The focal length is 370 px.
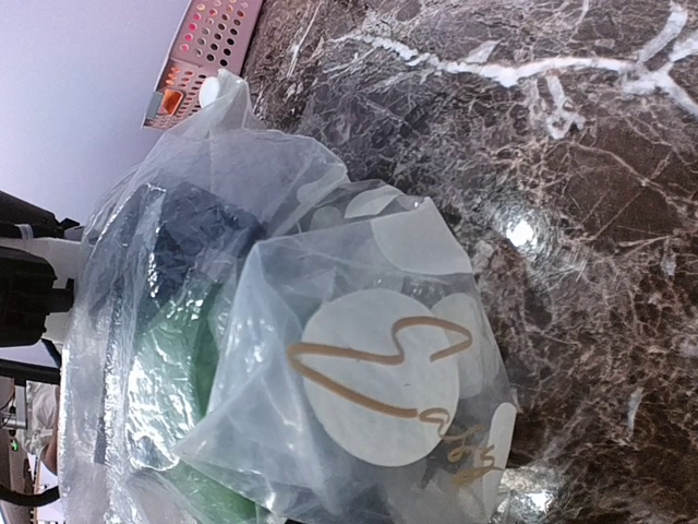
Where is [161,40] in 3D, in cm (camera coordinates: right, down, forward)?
(-34.8, -43.4, 58.7)

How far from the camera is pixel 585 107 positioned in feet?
0.248

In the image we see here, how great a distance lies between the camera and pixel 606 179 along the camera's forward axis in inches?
2.76

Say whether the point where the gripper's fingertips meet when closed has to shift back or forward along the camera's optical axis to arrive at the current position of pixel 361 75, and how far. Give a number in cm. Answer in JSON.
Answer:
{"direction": "forward", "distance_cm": 7.0}

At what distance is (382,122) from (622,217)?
0.334 feet

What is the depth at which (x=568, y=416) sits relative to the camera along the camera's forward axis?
0.069 m

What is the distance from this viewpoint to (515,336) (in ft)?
0.278

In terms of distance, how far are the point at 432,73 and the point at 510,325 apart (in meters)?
0.095

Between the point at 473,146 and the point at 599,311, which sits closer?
the point at 599,311

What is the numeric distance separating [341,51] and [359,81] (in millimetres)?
38

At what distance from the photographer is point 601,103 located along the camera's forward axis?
0.072 metres

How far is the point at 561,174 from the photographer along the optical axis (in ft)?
0.264

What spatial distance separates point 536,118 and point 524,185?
2.0 centimetres

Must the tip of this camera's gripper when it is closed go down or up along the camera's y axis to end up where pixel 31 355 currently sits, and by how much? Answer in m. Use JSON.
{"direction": "down", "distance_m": 0.157}

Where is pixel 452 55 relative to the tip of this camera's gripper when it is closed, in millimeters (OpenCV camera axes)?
(40, -127, 23)

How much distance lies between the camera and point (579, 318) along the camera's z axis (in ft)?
0.236

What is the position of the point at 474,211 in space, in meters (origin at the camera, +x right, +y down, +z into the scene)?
(0.039, -0.015, 0.102)

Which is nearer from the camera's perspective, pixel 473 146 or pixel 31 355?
pixel 473 146

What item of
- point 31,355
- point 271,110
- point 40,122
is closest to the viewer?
point 271,110

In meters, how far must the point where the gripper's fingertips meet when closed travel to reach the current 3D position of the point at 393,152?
0.104

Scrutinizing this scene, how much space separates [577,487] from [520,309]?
0.151ft

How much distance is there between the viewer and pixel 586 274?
0.072 meters

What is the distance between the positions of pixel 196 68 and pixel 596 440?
41.0 cm

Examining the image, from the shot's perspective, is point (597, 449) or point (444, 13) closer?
point (597, 449)

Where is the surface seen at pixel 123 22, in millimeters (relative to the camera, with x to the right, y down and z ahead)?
(-417, -464, 535)

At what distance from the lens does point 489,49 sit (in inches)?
4.06

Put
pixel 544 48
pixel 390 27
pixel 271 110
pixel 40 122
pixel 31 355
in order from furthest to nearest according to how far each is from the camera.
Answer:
1. pixel 31 355
2. pixel 40 122
3. pixel 271 110
4. pixel 390 27
5. pixel 544 48
